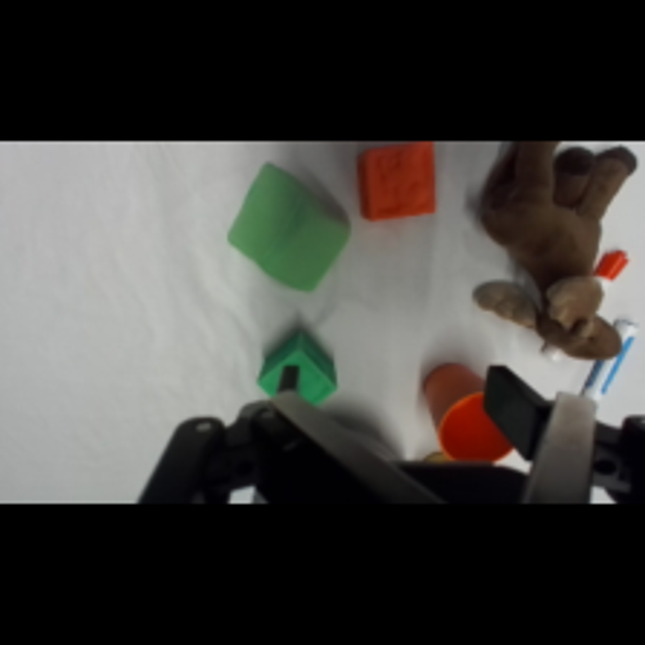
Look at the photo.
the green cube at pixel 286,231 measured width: 3.8 in
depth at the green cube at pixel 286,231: 11.6 in
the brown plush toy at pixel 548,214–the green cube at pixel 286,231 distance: 8.5 in
